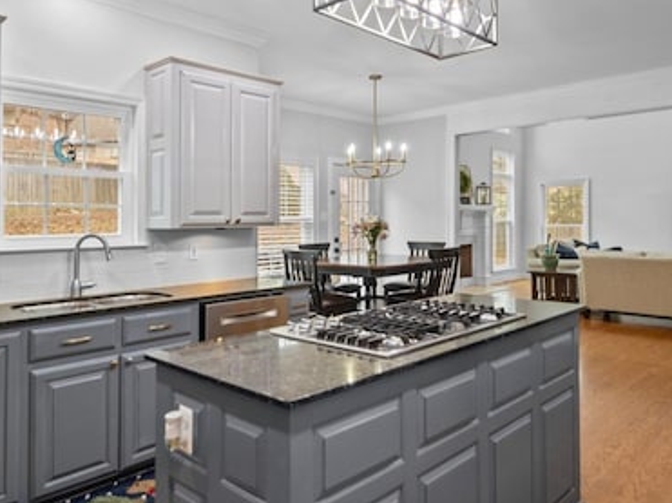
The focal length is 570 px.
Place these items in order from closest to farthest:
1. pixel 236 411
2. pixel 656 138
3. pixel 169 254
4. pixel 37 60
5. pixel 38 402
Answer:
pixel 236 411, pixel 38 402, pixel 37 60, pixel 169 254, pixel 656 138

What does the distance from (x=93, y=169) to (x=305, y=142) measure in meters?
4.11

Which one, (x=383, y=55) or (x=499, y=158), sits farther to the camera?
(x=499, y=158)

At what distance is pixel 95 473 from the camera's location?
2.75m

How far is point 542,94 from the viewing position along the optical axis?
626 cm

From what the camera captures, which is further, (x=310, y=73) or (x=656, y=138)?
(x=656, y=138)

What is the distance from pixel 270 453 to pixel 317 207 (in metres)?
6.18

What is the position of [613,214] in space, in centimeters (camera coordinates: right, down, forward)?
(516, -71, 1070)

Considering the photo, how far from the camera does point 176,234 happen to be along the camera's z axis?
148 inches

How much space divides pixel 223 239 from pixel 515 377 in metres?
2.43

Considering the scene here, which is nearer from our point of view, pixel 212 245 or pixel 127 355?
pixel 127 355

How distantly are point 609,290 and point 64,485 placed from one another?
634cm

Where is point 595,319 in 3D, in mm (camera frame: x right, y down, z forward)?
(3280, 849, 7336)

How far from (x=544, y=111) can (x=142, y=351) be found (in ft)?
16.8

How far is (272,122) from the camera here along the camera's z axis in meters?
3.88

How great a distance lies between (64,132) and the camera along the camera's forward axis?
3326 millimetres

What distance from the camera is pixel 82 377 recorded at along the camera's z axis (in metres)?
2.67

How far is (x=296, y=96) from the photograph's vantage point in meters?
6.80

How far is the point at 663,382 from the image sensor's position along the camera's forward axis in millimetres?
4605

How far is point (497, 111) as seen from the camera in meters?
6.73

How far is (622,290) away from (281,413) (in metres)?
6.56

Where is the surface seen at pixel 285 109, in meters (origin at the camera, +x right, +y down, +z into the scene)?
(-0.64, -1.80, 7.09)

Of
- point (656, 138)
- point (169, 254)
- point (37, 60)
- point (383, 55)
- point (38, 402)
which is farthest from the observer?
point (656, 138)
